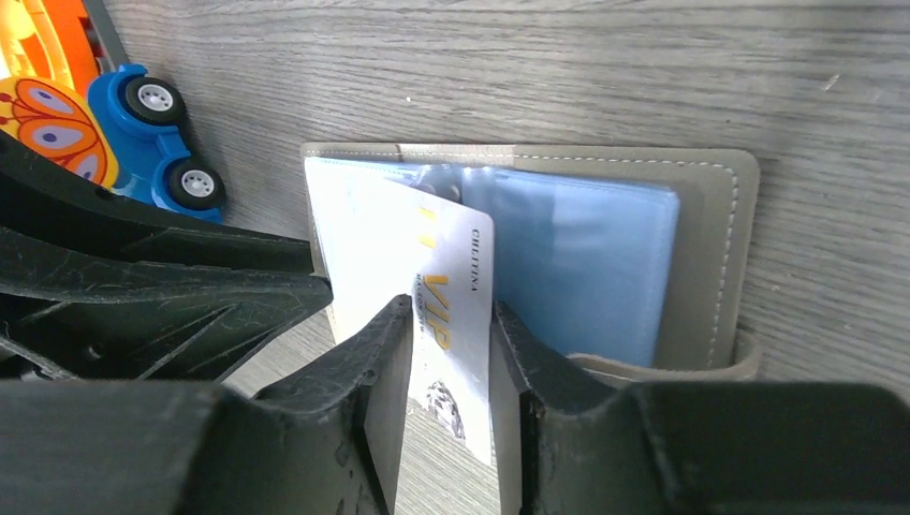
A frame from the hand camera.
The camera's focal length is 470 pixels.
How far away along the pointing direction is the pale credit card from the gripper fingertips?
Measured along the approach axis, the fingertips are short of the pale credit card by 2.1 cm.
How far away from the fingertips is the grey cover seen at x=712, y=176?
The separation between the fingertips and the grey cover measures 8.4 cm.
Which way is the pale credit card from the gripper, left or right?
In the photo, the pale credit card is found to the left of the gripper.
